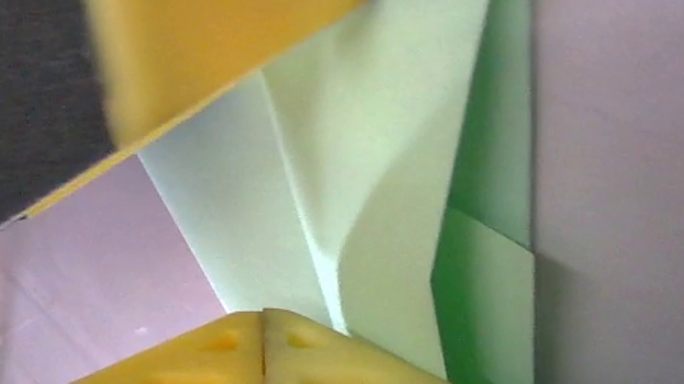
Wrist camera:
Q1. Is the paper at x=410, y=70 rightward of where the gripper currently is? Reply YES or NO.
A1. YES

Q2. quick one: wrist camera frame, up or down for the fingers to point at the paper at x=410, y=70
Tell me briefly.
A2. Up, toward the paper at x=410, y=70.

